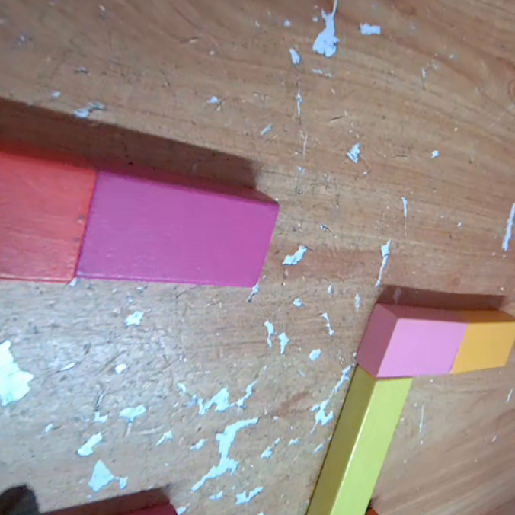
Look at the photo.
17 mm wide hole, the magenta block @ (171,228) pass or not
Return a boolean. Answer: false
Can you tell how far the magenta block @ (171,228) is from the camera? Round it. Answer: about 15 cm
